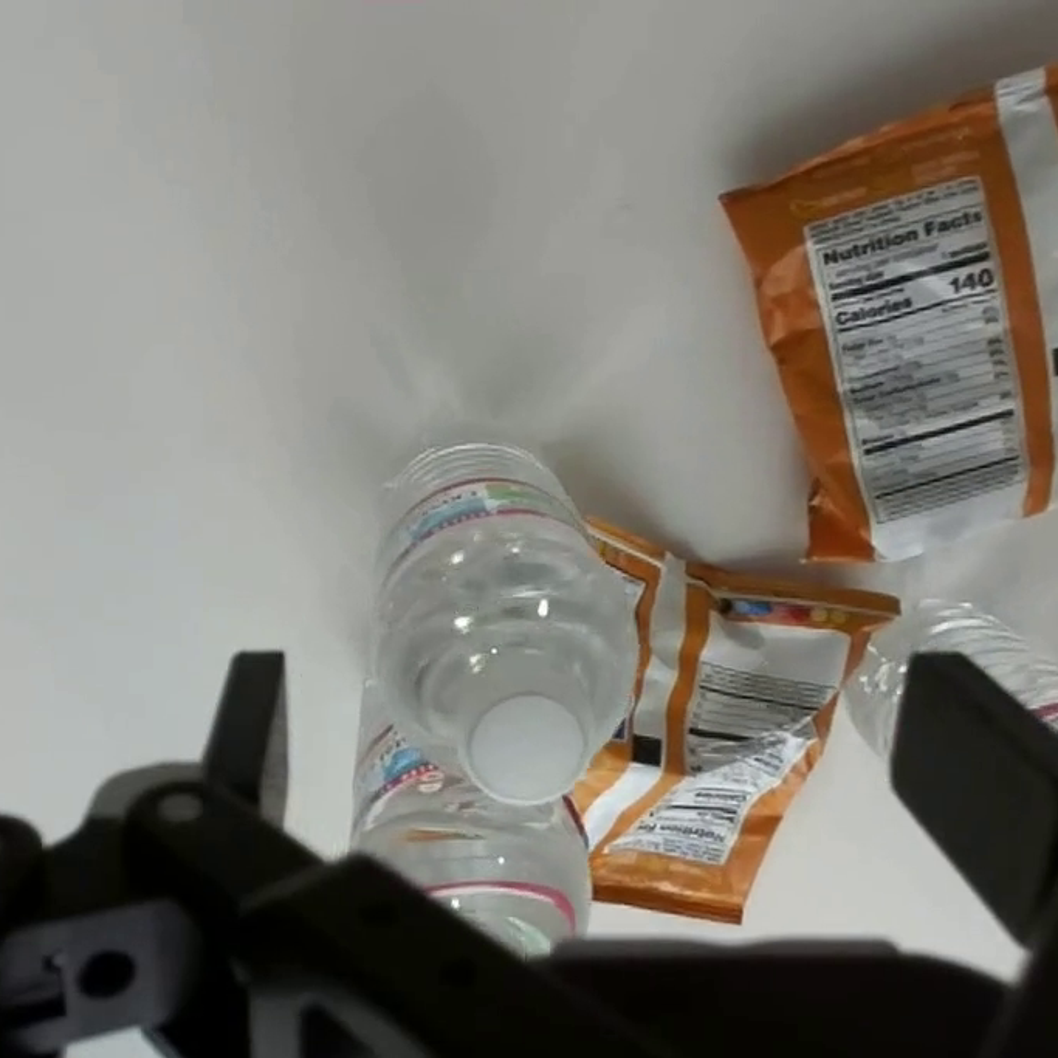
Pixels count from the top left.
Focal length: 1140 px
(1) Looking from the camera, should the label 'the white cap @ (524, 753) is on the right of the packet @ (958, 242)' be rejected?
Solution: yes
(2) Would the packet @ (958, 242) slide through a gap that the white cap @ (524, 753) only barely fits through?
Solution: no
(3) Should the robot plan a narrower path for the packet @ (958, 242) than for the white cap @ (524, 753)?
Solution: no
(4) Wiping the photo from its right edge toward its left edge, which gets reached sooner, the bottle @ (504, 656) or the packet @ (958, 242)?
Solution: the packet
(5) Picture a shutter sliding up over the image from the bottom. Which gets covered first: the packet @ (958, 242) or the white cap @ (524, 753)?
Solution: the white cap
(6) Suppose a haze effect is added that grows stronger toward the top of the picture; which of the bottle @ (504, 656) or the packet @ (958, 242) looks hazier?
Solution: the packet
